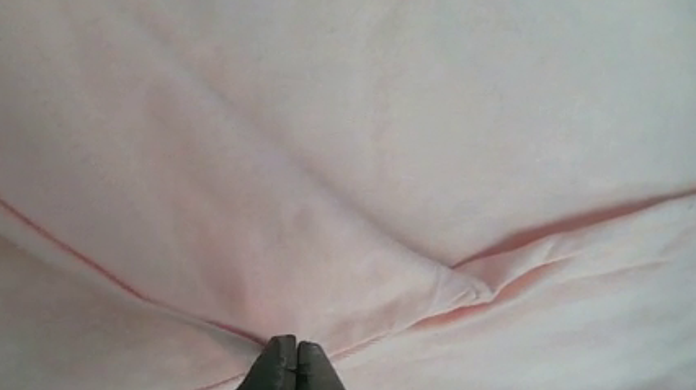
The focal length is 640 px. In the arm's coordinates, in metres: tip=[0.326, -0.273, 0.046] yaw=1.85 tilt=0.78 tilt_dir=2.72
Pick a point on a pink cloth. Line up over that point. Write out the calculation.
Pink cloth: at (479, 137)
Where the gripper would land: (241, 323)
Error right in the picture ~ 0.085 m
Error up in the picture ~ 0.046 m
Picture right, in the arm's axes = (cos(yaw), sin(yaw)) = (cos(1.85), sin(1.85)) = (-0.276, 0.961)
Picture up, in the arm's axes = (-sin(yaw), cos(yaw)) = (-0.961, -0.276)
Move = error right * picture right + error up * picture up = 0.085 * (-0.276, 0.961) + 0.046 * (-0.961, -0.276) = (-0.068, 0.069) m
New position = tip + move = (0.326, -0.273) + (-0.068, 0.069) = (0.258, -0.204) m
Length of the move = sqrt((-0.068)**2 + 0.069**2) = 0.097 m
Lined up already (within 0.02 m)? 0.097 >= 0.02, so no
